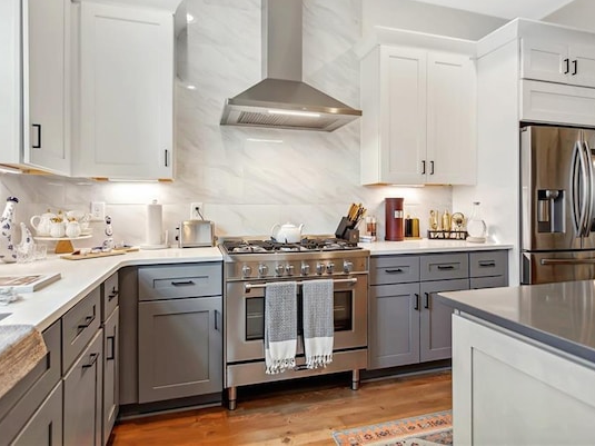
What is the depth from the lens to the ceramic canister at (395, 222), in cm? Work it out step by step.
Edges: (394, 197), (394, 241)
True span across the view ≈ 37.4 cm
Span in the image = 241 - 197 = 44 px
Focal length ≈ 360 px
Distance from the camera = focal length · true span / span in the image = 360 · 37.4 / 44 = 306.0 cm
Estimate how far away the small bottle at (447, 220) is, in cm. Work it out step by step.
Edges: (446, 209), (446, 230)
True span across the view ≈ 18.8 cm
Span in the image = 230 - 209 = 21 px
Distance from the camera = focal length · true span / span in the image = 360 · 18.8 / 21 = 322.3 cm
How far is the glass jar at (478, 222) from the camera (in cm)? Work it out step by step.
Edges: (477, 201), (477, 242)
True span across the view ≈ 34.4 cm
Span in the image = 242 - 201 = 41 px
Distance from the camera = focal length · true span / span in the image = 360 · 34.4 / 41 = 302.0 cm
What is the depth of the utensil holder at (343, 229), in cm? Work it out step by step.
Edges: (348, 216), (337, 239)
True span across the view ≈ 19.3 cm
Span in the image = √((348 - 337)² + (239 - 216)²) = 25 px
Distance from the camera = focal length · true span / span in the image = 360 · 19.3 / 25 = 277.9 cm
